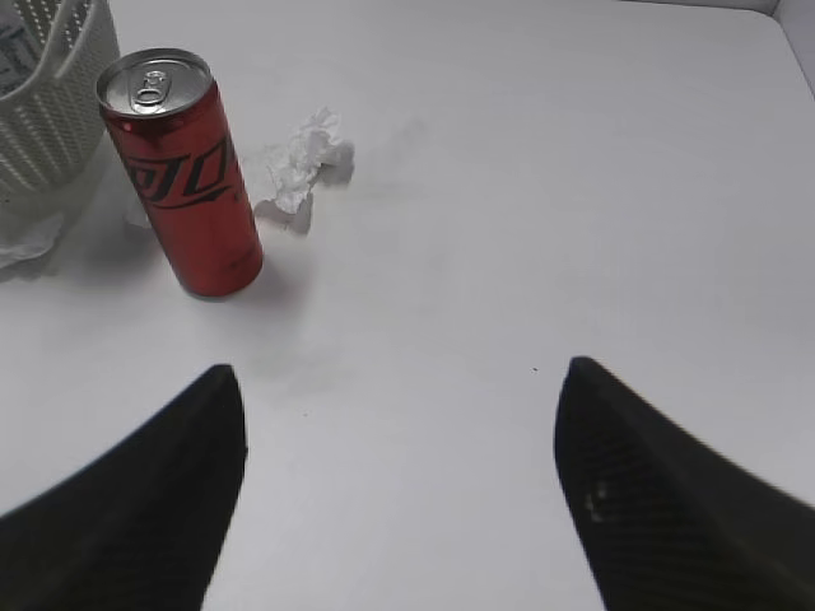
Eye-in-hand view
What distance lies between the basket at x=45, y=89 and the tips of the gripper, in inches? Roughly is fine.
13 in, roughly.

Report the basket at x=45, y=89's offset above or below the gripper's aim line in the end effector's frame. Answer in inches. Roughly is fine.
It's 1 in up.

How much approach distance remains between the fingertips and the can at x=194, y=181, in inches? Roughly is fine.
About 8 in.

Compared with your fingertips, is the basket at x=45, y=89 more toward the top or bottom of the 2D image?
The basket at x=45, y=89 is closer to the top edge than the fingertips.

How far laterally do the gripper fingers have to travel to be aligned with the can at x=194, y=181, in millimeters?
Roughly 100 mm left.

